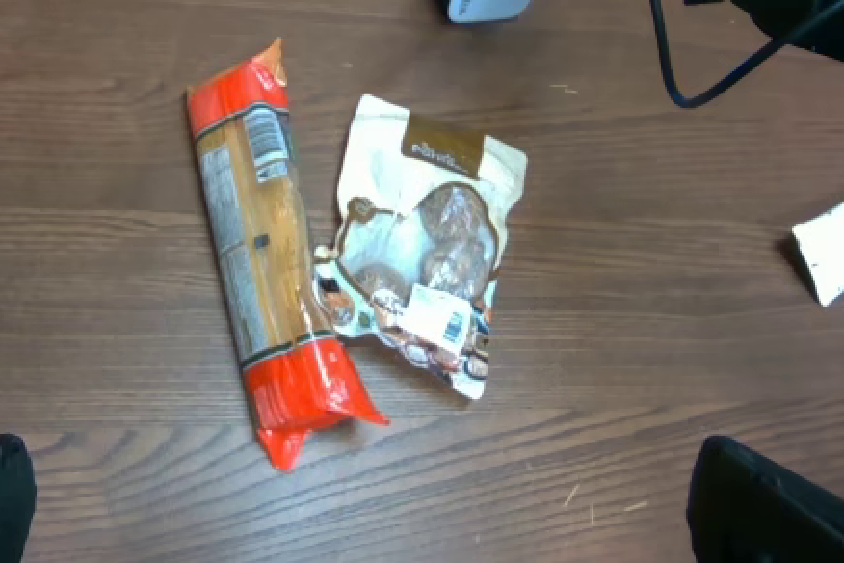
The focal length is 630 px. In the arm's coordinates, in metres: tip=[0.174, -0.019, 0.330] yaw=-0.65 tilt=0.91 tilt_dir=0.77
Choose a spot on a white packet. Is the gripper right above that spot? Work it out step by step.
White packet: pixel (432, 176)
Spot straight below the gripper: (242, 522)
Offset right in the image ≈ 0.128 m
Offset up in the image ≈ 0.256 m
Image right, in the arm's axes = (cos(yaw), sin(yaw)) = (cos(-0.65), sin(-0.65)) = (0.796, -0.605)
Image up, in the arm's axes = (-sin(yaw), cos(yaw)) = (0.605, 0.796)
Move = offset right · image right + offset up · image up = 0.128 · (0.796, -0.605) + 0.256 · (0.605, 0.796) = (0.257, 0.126) m
Target = tip + move = (0.174, -0.019) + (0.257, 0.126) = (0.431, 0.107) m
Length of the move = √(0.257² + 0.126²) = 0.286 m
Lined up (within 0.02 m)? 0.286 ≥ 0.02, so no
